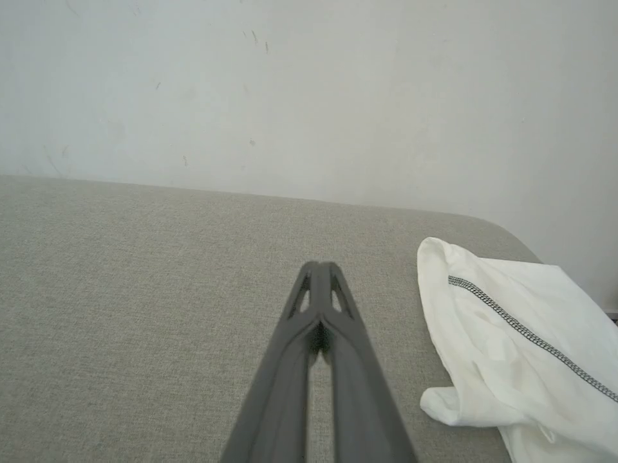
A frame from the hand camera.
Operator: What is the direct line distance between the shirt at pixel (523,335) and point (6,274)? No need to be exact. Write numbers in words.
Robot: forty-two centimetres
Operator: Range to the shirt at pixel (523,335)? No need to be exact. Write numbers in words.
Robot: twenty-three centimetres
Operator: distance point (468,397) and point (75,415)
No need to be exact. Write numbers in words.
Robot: twenty-three centimetres
